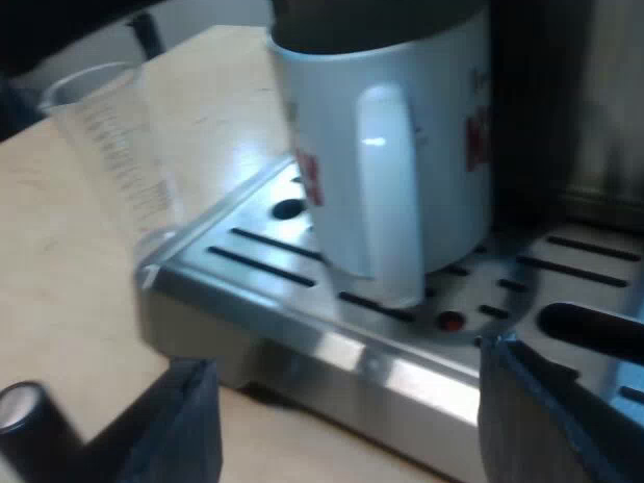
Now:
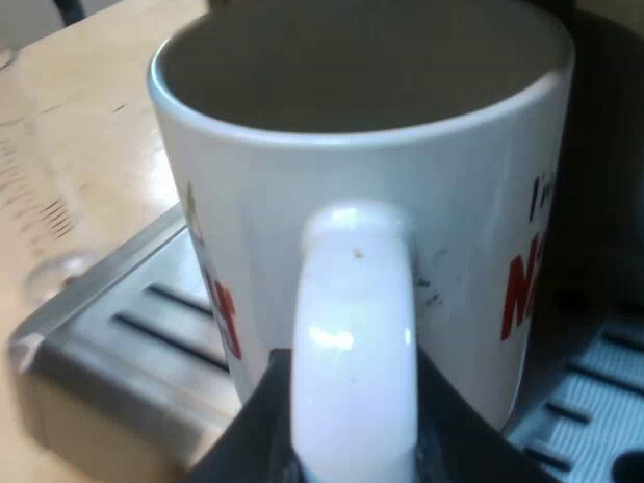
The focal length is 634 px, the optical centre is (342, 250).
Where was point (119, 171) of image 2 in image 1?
[201, 168]
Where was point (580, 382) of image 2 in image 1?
[524, 267]
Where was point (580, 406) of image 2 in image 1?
[521, 282]
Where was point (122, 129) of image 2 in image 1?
[202, 137]
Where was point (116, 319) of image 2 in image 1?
[207, 250]
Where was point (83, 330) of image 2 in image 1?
[186, 258]
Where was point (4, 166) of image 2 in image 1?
[124, 156]
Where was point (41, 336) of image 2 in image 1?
[158, 264]
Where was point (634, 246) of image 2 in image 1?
[573, 178]
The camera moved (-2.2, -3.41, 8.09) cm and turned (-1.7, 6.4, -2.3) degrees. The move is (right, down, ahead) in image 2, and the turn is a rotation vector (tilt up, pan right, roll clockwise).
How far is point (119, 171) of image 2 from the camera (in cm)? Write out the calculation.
Same point in image 1: (201, 168)
Lens distortion: small
Corrected for the turn = (201, 168) rotated by (1.7, -6.4, 2.3) degrees = (128, 139)
Shift in y = 139 - 171 = -32 px
Pixels from centre = 139 - 250 = -111 px
Depth = (focal length * move down - pixels from centre * move ahead) / shift = (634 * (-3.41) - (-111) * 8.09) / (-32) = (-2161.94 - (-897.99)) / (-32) = -1263.95 / (-32) = 39.5 cm
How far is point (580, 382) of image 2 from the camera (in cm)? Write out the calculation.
Same point in image 1: (524, 267)
Lens distortion: small
Corrected for the turn = (524, 267) rotated by (1.7, -6.4, 2.3) degrees = (449, 254)
Shift in x = 449 - 580 = -131 px
Pixels from centre = 449 - 342 = 107 px
Depth = (focal length * move right - pixels from centre * move ahead) / shift = (634 * (-2.2) - 107 * 8.09) / (-131) = (-1394.8 - 865.63) / (-131) = -2260.43 / (-131) = 17.3 cm
